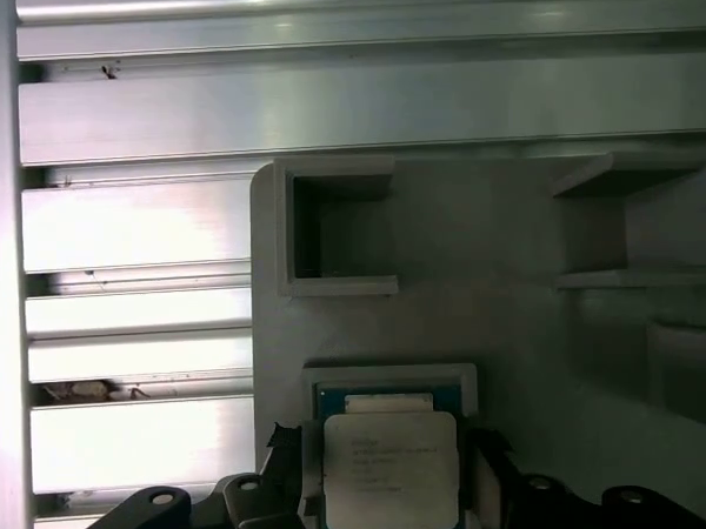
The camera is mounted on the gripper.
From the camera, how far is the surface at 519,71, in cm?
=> approximately 17.5cm
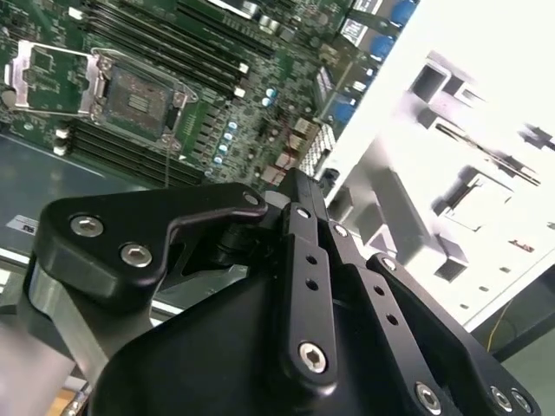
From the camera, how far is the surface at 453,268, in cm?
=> approximately 41.1cm
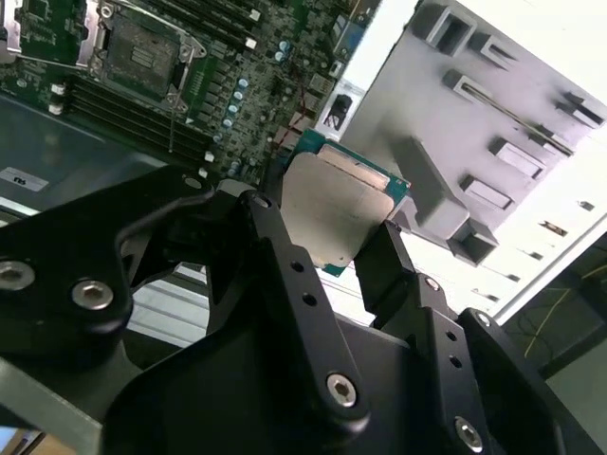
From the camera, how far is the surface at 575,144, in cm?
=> approximately 38.2cm
